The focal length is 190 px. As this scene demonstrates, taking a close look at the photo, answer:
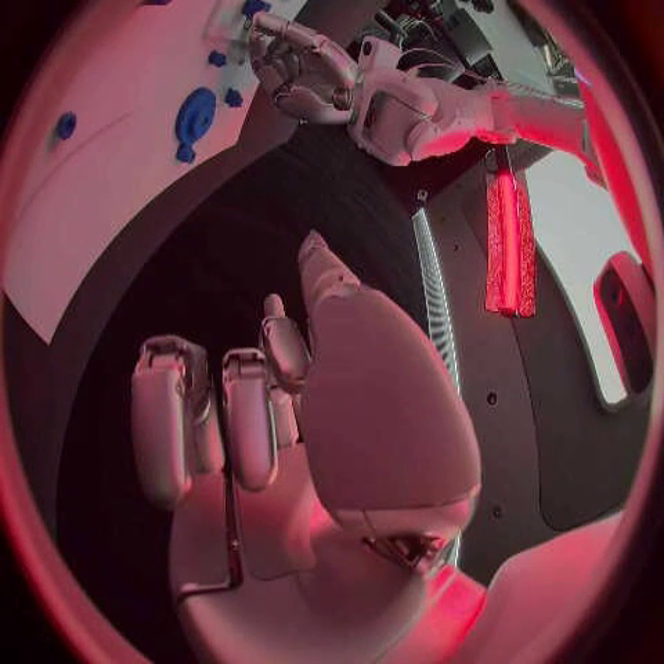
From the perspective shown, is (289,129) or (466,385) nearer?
(289,129)

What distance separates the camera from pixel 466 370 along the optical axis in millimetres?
1203

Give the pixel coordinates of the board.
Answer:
(98,181)

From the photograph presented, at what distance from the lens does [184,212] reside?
0.261m

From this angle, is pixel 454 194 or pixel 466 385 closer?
pixel 466 385

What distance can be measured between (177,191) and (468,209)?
2.589m

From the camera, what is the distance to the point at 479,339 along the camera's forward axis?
1.200 meters

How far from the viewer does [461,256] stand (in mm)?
1582

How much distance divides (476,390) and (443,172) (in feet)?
7.927

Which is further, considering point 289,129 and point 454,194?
point 454,194

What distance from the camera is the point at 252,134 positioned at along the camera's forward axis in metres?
0.318

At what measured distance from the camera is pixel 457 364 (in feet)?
4.196

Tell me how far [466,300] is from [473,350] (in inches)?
15.69

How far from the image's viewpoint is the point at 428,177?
2149 mm

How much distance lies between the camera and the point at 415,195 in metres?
2.378

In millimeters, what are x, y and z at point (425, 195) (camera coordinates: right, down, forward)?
(1493, -1660, 2319)

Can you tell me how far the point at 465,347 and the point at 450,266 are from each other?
78.1cm

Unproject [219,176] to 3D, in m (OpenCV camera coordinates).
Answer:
(-0.233, -0.269, 0.309)
